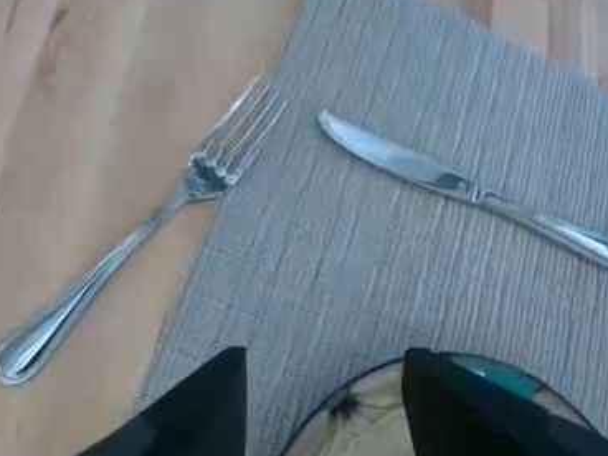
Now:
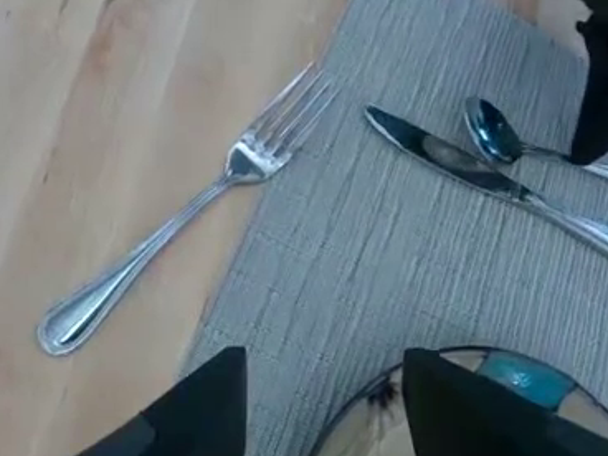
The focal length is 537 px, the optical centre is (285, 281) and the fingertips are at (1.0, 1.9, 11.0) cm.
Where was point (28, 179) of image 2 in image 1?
out of view
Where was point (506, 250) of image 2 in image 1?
[469, 252]
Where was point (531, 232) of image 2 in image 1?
[493, 233]
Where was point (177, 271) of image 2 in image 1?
[132, 293]
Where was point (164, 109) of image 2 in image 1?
[114, 131]
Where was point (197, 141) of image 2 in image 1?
[149, 160]
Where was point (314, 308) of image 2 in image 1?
[274, 322]
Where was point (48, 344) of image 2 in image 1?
[2, 375]
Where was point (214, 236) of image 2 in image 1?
[169, 255]
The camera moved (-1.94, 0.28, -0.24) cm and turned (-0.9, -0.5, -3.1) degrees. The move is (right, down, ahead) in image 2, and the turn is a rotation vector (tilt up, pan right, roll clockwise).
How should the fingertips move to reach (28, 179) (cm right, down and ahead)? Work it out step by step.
In image 1: out of view, so can't triangulate
Depth by eye ≈ 25.6 cm
Right of the camera = (x - centre x) * depth / focal length = (28 - 285) * 25.6 / 537 = -12.3 cm
Down from the camera = (y - centre y) * depth / focal length = (179 - 281) * 25.6 / 537 = -4.9 cm
Offset = (right, down, depth) - fingertips = (-12.3, -4.9, 25.6) - (1.0, 1.9, 11.0) = (-13.3, -6.8, 14.6) cm
Would closing now pinch that exact spot? no
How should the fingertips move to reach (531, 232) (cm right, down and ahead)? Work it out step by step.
In image 1: (493, 233)
Lens distortion: small
Without the rotation = (493, 233) rotated by (0.9, 0.5, 3.1) degrees = (501, 236)
Parallax in x = 501 - 531 = -30 px
Pixels from centre = 501 - 285 = 216 px
Depth = (focal length * move right - pixels from centre * move ahead) / parallax = (537 * (-1.94) - 216 * (-0.24)) / (-30) = (-1041.78 - (-51.84)) / (-30) = -989.94 / (-30) = 33.0 cm
Right of the camera ≈ 15.2 cm
Down from the camera ≈ -3.1 cm
Offset = (right, down, depth) - fingertips = (15.2, -3.1, 33.0) - (1.0, 1.9, 11.0) = (14.2, -5.0, 22.0) cm
Would closing now pinch that exact spot? no
